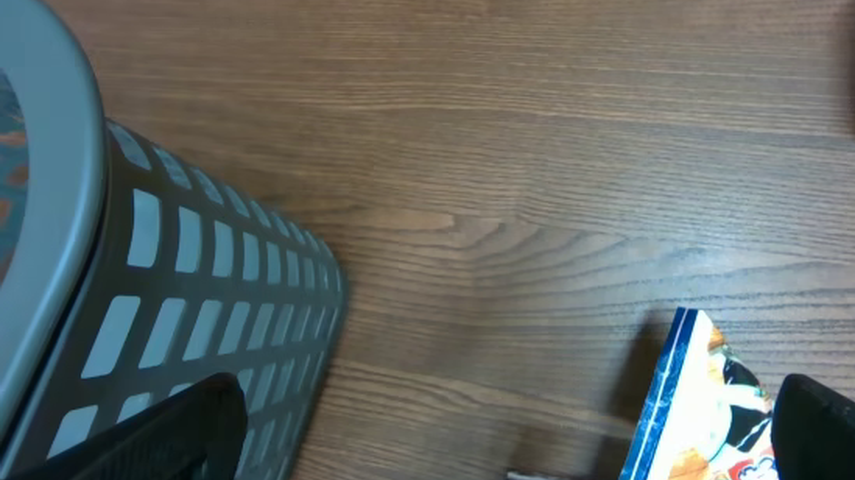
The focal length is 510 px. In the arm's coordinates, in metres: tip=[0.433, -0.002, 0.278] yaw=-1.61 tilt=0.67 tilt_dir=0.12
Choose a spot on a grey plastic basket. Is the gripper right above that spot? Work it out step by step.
Grey plastic basket: at (172, 285)
Spot straight below the gripper: (546, 349)
Gap right in the image ≈ -0.129 m
Gap up in the image ≈ 0.028 m
Image right, in the arm's axes = (cos(yaw), sin(yaw)) = (cos(-1.61), sin(-1.61)) = (-0.039, -0.999)
Image up, in the arm's axes = (-sin(yaw), cos(yaw)) = (0.999, -0.039)
Move = gap right × image right + gap up × image up = -0.129 × (-0.039, -0.999) + 0.028 × (0.999, -0.039) = (0.033, 0.128) m
New position = tip + move = (0.433, -0.002) + (0.033, 0.128) = (0.466, 0.126) m
Distance to move = √(0.033² + 0.128²) = 0.132 m
Lined up (within 0.02 m)? 0.132 ≥ 0.02, so no
